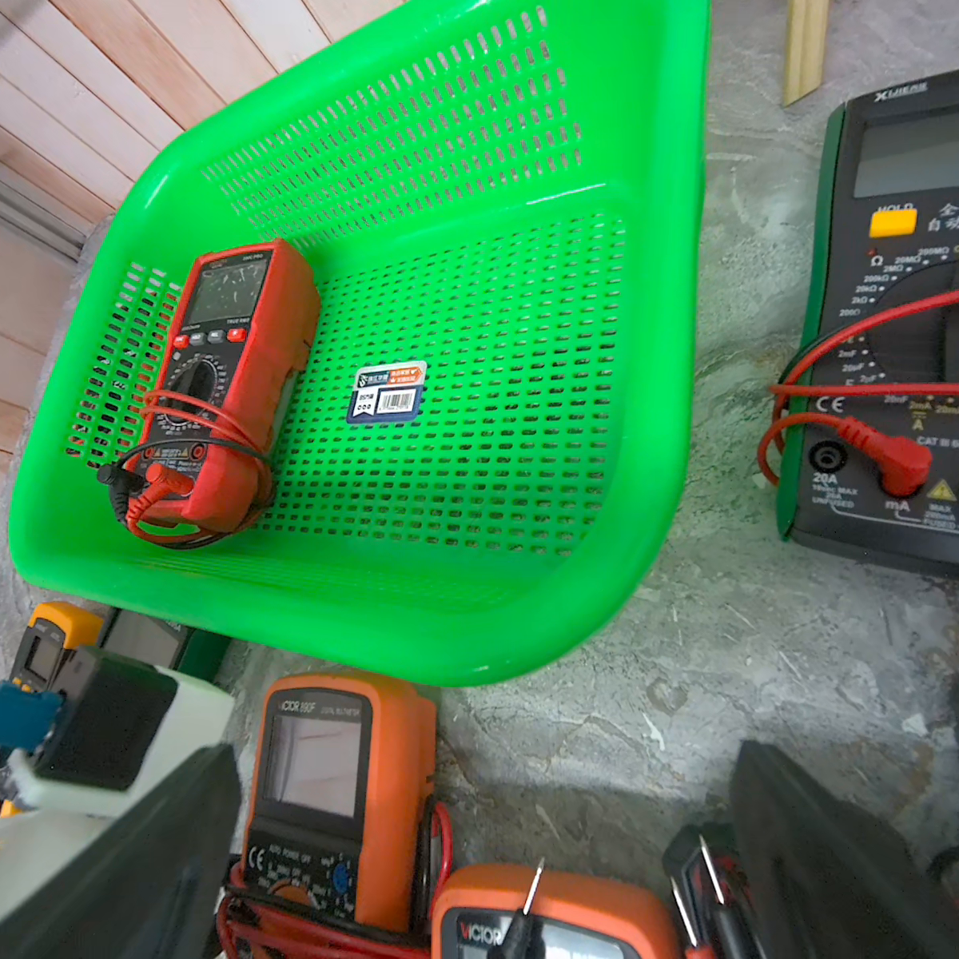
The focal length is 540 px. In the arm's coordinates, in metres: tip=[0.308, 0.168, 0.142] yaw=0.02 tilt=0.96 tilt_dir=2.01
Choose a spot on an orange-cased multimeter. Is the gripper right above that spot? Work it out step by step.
Orange-cased multimeter: pixel (347, 730)
Where the gripper would land: (667, 741)
Gap right in the picture ≈ -0.113 m
Gap up in the picture ≈ 0.001 m
Picture right, in the arm's axes = (cos(yaw), sin(yaw)) = (cos(0.02), sin(0.02)) = (1.000, 0.020)
Picture up, in the arm's axes = (-sin(yaw), cos(yaw)) = (-0.020, 1.000)
Move = gap right × picture right + gap up × picture up = -0.113 × (1.000, 0.020) + 0.001 × (-0.020, 1.000) = (-0.113, -0.001) m
Goal = tip + move = (0.308, 0.168) + (-0.113, -0.001) = (0.195, 0.167) m
Distance to move = √((-0.113)² + (-0.001)²) = 0.113 m
Lined up (within 0.02 m)? 0.113 ≥ 0.02, so no
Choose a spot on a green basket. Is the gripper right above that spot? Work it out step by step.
Green basket: pixel (469, 161)
Where the gripper would land: (667, 741)
Gap right in the picture ≈ -0.067 m
Gap up in the picture ≈ 0.269 m
Picture right, in the arm's axes = (cos(yaw), sin(yaw)) = (cos(0.02), sin(0.02)) = (1.000, 0.020)
Picture up, in the arm's axes = (-sin(yaw), cos(yaw)) = (-0.020, 1.000)
Move = gap right × picture right + gap up × picture up = -0.067 × (1.000, 0.020) + 0.269 × (-0.020, 1.000) = (-0.072, 0.268) m
Goal = tip + move = (0.308, 0.168) + (-0.072, 0.268) = (0.236, 0.436) m
Distance to move = √((-0.072)² + 0.268²) = 0.278 m
Lined up (within 0.02 m)? 0.278 ≥ 0.02, so no
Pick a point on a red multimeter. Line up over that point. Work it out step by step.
Red multimeter: pixel (245, 317)
Where the gripper would land: (667, 741)
Gap right in the picture ≈ -0.213 m
Gap up in the picture ≈ 0.213 m
Picture right, in the arm's axes = (cos(yaw), sin(yaw)) = (cos(0.02), sin(0.02)) = (1.000, 0.020)
Picture up, in the arm's axes = (-sin(yaw), cos(yaw)) = (-0.020, 1.000)
Move = gap right × picture right + gap up × picture up = -0.213 × (1.000, 0.020) + 0.213 × (-0.020, 1.000) = (-0.217, 0.209) m
Goal = tip + move = (0.308, 0.168) + (-0.217, 0.209) = (0.091, 0.377) m
Distance to move = √((-0.217)² + 0.209²) = 0.301 m
Lined up before the move (within 0.02 m)? 0.301 ≥ 0.02, so no
